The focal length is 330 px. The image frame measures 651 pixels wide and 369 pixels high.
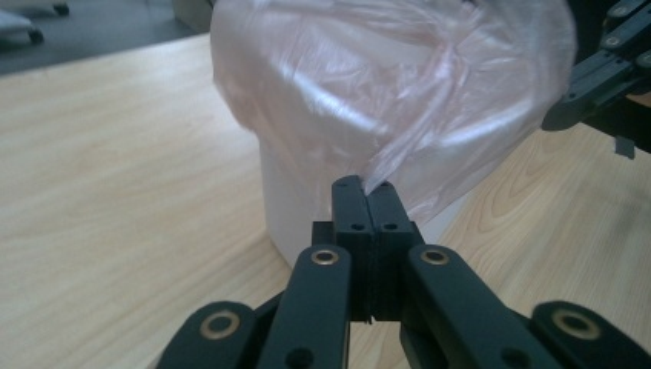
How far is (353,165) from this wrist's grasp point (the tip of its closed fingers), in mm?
13

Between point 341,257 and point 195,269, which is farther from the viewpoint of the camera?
point 195,269

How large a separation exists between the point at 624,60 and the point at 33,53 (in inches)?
81.14

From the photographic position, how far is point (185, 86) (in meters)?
0.39

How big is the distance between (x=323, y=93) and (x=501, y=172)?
11.71 inches

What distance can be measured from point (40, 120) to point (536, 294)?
0.47 metres

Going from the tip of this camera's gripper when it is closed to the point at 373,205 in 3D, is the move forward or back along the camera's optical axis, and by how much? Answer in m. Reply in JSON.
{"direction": "back", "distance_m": 0.022}

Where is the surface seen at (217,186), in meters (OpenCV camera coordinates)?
(-0.093, 0.003, 0.288)

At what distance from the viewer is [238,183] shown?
29.4cm

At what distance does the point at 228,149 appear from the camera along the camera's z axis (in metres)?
0.32

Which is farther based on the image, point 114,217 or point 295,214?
point 114,217

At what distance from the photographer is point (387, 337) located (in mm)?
215

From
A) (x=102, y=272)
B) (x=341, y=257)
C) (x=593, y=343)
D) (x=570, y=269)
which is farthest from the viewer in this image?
(x=570, y=269)

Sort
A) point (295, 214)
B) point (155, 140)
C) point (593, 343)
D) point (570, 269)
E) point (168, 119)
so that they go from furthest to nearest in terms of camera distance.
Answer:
point (168, 119), point (155, 140), point (570, 269), point (295, 214), point (593, 343)

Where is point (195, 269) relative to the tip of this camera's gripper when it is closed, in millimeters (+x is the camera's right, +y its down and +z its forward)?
(-101, 53, 119)

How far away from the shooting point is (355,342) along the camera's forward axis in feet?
0.69

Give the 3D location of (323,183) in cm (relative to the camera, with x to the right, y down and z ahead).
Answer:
(-0.1, 0.0, 13.6)

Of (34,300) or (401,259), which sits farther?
(34,300)

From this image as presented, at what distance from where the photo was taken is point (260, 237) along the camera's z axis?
0.26m

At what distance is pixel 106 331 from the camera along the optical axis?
197 mm

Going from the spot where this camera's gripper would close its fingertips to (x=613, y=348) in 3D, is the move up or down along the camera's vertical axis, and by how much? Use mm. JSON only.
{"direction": "down", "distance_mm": 17}

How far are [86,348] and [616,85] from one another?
0.31 meters

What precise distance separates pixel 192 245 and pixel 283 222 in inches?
3.07

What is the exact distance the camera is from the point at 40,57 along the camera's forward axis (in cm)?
148.3

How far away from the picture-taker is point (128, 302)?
0.689ft

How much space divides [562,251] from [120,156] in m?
0.40

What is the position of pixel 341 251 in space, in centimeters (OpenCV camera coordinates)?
(0.4, 1.5, 7.2)
